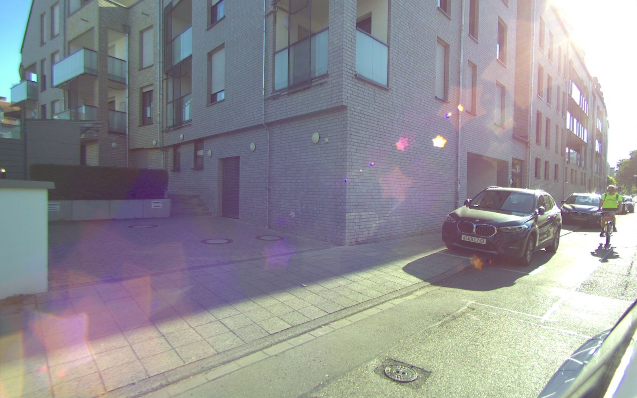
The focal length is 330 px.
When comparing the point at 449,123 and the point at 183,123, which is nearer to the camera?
the point at 449,123

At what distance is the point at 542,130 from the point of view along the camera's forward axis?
71.0 feet

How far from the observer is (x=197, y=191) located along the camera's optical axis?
45.8 ft

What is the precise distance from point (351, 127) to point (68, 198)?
9.01 metres

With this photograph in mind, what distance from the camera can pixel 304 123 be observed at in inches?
360

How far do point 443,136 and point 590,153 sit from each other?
3583cm

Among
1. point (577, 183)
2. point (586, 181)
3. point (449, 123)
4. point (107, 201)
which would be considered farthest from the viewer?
point (586, 181)

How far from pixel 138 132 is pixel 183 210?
756 centimetres

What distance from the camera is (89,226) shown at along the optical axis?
8.79 metres

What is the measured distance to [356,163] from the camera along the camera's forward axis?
824 cm

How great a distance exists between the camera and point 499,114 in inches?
629

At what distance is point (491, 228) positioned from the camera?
698 cm

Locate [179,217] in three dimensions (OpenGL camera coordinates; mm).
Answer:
(-4754, -768, -11603)

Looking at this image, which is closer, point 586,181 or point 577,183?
point 577,183

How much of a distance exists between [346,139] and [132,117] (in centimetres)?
1473

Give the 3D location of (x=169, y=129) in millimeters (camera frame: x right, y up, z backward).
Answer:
(-6887, 2997, -15661)

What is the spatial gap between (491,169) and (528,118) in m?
4.64

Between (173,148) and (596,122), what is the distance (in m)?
47.9

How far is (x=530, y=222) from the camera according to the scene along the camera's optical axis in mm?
6862

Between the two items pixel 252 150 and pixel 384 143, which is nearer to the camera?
pixel 384 143

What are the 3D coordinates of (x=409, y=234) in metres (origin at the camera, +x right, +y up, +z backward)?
(2.92, -1.17, -10.04)

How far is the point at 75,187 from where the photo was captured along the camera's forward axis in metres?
10.3

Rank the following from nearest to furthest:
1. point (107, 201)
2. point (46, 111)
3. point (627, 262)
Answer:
point (627, 262) < point (107, 201) < point (46, 111)
